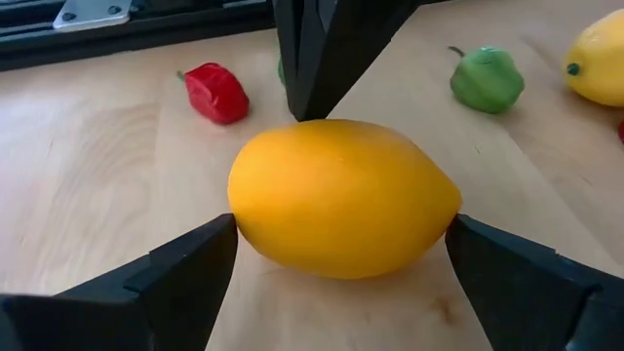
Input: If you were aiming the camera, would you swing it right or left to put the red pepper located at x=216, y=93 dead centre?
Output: left
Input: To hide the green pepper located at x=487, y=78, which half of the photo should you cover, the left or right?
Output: right
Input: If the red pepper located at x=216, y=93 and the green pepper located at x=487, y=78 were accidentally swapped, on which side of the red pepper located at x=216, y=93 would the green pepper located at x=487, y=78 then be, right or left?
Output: left
